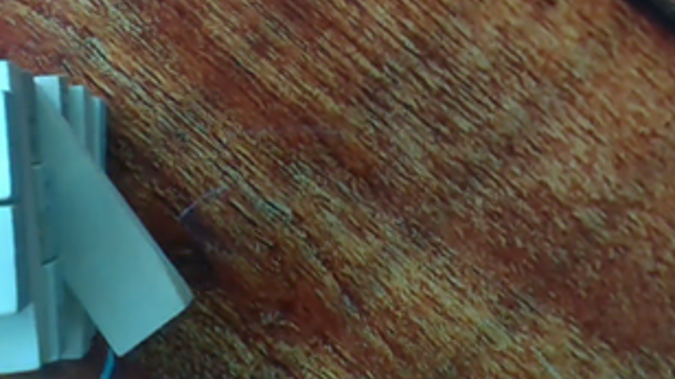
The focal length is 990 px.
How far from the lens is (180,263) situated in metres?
0.325

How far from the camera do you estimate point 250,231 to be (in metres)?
0.326

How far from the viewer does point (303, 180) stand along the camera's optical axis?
1.074 ft

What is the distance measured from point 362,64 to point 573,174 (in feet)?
0.251

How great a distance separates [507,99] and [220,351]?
0.410 feet

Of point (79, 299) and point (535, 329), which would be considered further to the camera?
point (535, 329)

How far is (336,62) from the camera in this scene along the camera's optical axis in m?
0.327

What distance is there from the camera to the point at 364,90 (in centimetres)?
32.8

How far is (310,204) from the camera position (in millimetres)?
328

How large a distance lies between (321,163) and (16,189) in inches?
4.89

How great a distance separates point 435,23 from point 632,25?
0.063 metres

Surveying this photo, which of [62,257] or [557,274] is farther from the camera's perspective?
[557,274]

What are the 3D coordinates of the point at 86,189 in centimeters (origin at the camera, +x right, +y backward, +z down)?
(-6.8, -26.5, 0.0)

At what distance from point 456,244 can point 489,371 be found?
0.042 m

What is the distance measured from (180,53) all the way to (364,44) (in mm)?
61

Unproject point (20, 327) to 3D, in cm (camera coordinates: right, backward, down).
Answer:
(-7.7, -23.5, 3.4)

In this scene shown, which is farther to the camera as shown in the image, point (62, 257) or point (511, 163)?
point (511, 163)

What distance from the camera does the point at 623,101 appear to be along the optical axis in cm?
33.5

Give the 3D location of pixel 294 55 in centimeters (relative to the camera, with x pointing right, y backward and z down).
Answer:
(-1.4, -32.5, -4.4)

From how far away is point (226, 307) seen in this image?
0.327 m

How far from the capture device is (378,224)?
0.330 metres
